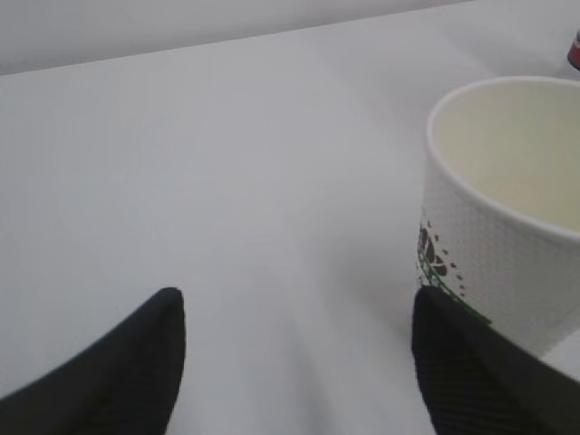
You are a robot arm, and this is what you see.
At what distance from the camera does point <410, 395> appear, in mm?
Roughly 197 mm
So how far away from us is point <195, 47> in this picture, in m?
Roughly 0.443 m
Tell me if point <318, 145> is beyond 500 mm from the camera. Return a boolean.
False
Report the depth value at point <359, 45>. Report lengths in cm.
Roughly 44.7 cm
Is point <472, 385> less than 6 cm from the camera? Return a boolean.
False
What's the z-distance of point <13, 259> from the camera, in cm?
Roughly 25.1 cm
